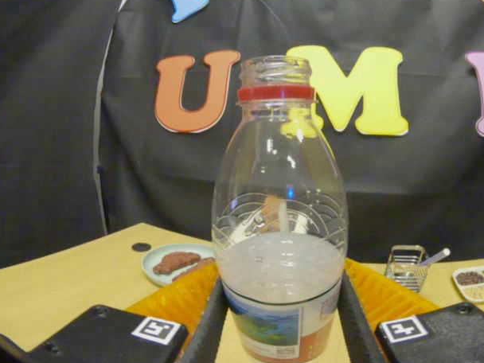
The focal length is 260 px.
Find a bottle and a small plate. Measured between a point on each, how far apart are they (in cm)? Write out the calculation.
Bottle: at (279, 212), depth ≈ 9.3 cm
Small plate: at (197, 248), depth ≈ 57.2 cm
Offset across the image ≈ 30.4 cm
Depth offset = 57.2 - 9.3 = 47.9 cm
Distance = sqrt(offset across the image^2 + depth offset^2) = sqrt(30.4^2 + 47.9^2) = 56.7 cm
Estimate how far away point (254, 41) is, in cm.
76.9
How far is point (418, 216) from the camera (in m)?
0.612
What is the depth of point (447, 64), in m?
0.604
